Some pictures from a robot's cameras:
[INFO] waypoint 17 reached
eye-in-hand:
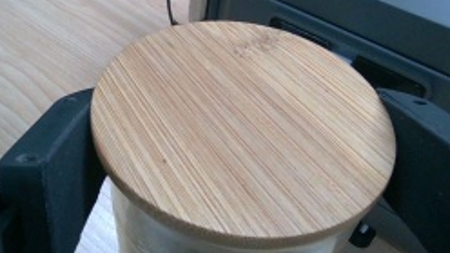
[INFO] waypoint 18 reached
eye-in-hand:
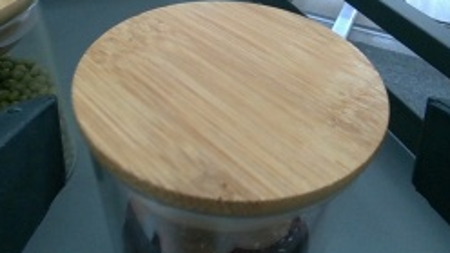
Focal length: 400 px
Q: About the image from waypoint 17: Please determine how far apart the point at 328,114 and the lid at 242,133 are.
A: The distance is about 0.8 inches.
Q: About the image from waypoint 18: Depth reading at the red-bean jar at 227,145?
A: Maybe 2.8 inches.
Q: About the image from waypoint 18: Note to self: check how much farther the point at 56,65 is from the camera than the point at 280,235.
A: 5.8 inches more distance.
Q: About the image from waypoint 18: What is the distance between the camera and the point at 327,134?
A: I'd estimate 2.9 inches.
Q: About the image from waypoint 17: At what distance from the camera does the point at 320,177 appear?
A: It's 2.9 inches away.
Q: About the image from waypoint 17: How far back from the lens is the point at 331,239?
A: 2.8 inches from the camera.
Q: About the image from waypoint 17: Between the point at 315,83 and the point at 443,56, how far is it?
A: I get 4.2 inches.
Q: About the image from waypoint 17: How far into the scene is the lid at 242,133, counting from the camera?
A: Depth: 3.2 inches.
